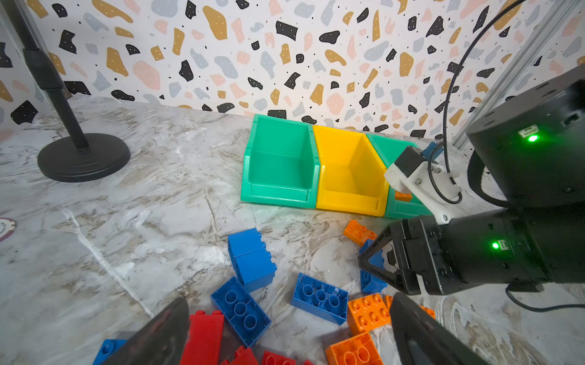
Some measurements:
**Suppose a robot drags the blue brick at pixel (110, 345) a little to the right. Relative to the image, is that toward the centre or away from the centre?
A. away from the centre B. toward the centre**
B.

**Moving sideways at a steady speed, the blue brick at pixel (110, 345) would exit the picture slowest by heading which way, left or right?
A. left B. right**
B.

